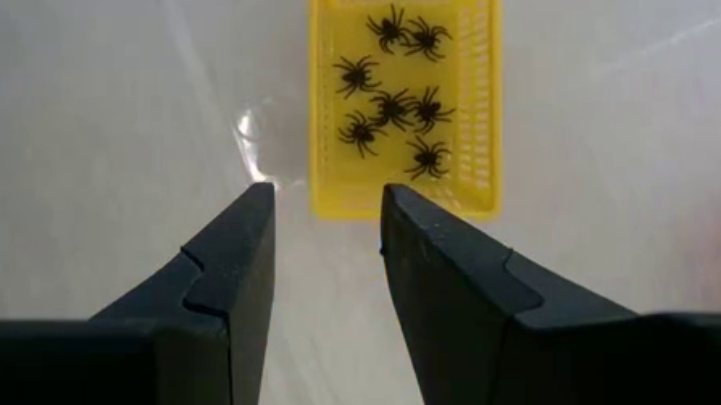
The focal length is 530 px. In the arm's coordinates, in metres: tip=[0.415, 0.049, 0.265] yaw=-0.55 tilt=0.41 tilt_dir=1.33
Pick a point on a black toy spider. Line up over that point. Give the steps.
Black toy spider: at (355, 76)
Going straight down, the gripper lands at: (353, 163)
Error right in the picture ~ 0.001 m
Error up in the picture ~ 0.060 m
Picture right, in the arm's axes = (cos(yaw), sin(yaw)) = (cos(-0.55), sin(-0.55)) = (0.853, -0.523)
Picture up, in the arm's axes = (-sin(yaw), cos(yaw)) = (0.523, 0.853)
Move = error right * picture right + error up * picture up = 0.001 * (0.853, -0.523) + 0.060 * (0.523, 0.853) = (0.032, 0.051) m
New position = tip + move = (0.415, 0.049) + (0.032, 0.051) = (0.447, 0.100) m
Distance to move = sqrt(0.032**2 + 0.051**2) = 0.060 m
Already lined up (within 0.02 m)? 0.060 >= 0.02, so no
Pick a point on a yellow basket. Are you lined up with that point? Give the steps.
Yellow basket: at (402, 20)
Going straight down, the gripper lands at: (353, 163)
Error right in the picture ~ 0.033 m
Error up in the picture ~ 0.099 m
Picture right, in the arm's axes = (cos(yaw), sin(yaw)) = (cos(-0.55), sin(-0.55)) = (0.853, -0.523)
Picture up, in the arm's axes = (-sin(yaw), cos(yaw)) = (0.523, 0.853)
Move = error right * picture right + error up * picture up = 0.033 * (0.853, -0.523) + 0.099 * (0.523, 0.853) = (0.080, 0.067) m
New position = tip + move = (0.415, 0.049) + (0.080, 0.067) = (0.495, 0.116) m
Distance to move = sqrt(0.080**2 + 0.067**2) = 0.104 m
Lined up (within 0.02 m)? 0.104 >= 0.02, so no
